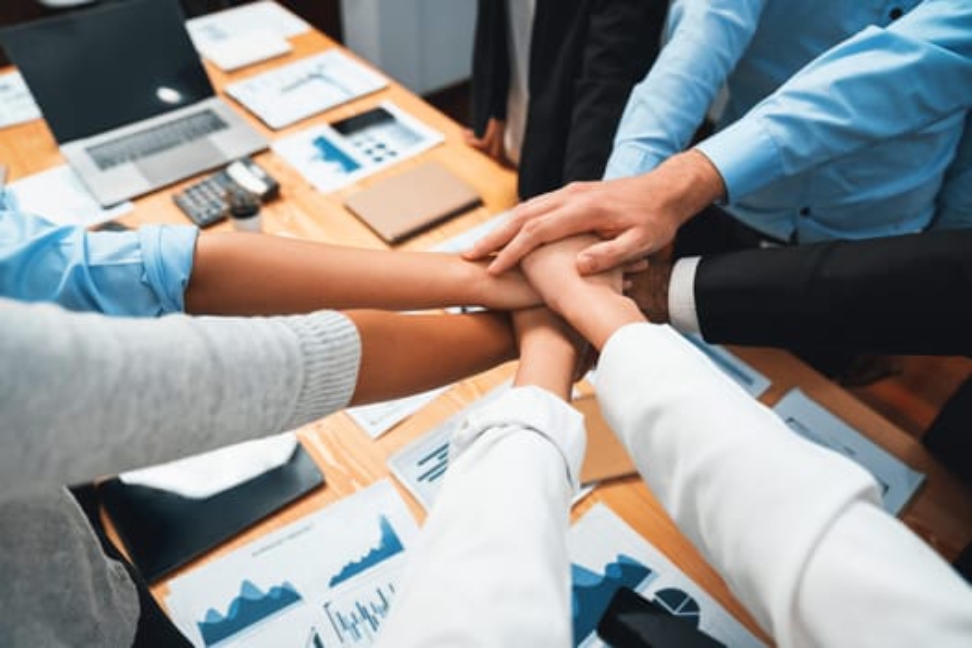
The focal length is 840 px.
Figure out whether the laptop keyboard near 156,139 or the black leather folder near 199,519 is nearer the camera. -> Closer: the black leather folder
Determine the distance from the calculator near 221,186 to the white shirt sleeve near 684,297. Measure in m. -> Straight line: 0.78 m.
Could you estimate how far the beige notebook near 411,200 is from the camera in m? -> Somewhere near 1.39 m.
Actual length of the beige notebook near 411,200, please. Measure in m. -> I make the beige notebook near 411,200 about 0.20 m.
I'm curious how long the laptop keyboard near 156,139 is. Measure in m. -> That's around 0.23 m.
